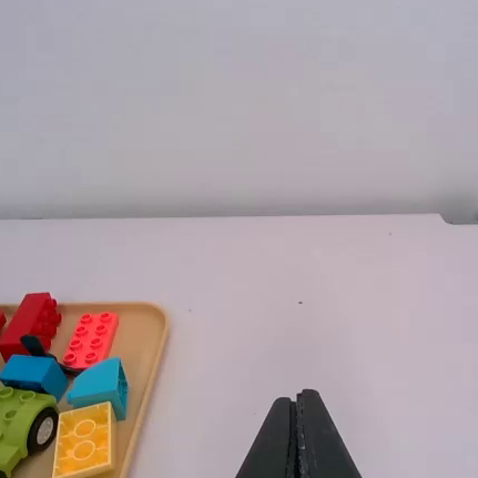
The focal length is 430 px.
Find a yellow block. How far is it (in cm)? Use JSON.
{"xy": [83, 443], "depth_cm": 26.7}
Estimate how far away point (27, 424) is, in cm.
26.8
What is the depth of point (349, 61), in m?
0.495
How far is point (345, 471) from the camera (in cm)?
6.1
